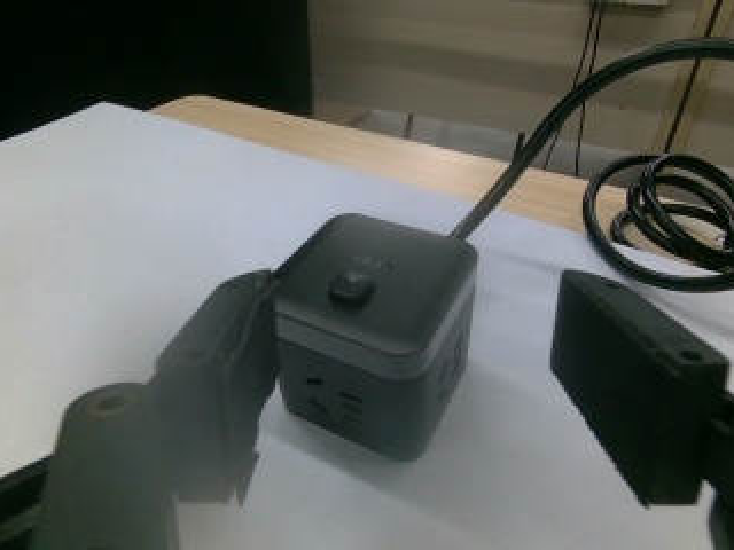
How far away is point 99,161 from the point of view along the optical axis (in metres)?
0.375

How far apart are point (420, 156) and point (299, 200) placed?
0.425 ft

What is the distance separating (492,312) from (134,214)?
0.226 metres

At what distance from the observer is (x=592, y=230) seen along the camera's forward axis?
0.262 metres

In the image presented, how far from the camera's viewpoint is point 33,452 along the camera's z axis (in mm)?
183

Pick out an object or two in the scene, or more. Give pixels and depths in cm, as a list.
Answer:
- black cube power strip (379,333): 14.3 cm

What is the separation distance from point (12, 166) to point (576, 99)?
39.3 centimetres

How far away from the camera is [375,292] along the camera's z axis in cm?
15.5

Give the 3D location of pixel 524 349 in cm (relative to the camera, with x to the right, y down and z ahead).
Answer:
(6.6, 3.1, 20.9)

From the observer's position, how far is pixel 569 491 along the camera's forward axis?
16.1 centimetres

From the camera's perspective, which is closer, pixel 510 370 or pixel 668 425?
pixel 668 425

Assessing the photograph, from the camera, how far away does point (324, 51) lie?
5.066 feet

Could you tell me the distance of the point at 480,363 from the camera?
0.672 ft

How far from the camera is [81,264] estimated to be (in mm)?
273

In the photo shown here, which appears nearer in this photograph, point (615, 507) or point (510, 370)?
point (615, 507)

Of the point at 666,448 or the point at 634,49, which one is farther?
the point at 634,49

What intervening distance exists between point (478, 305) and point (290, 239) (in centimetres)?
11.2

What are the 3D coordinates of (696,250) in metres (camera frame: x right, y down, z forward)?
(0.170, -0.012, 0.254)
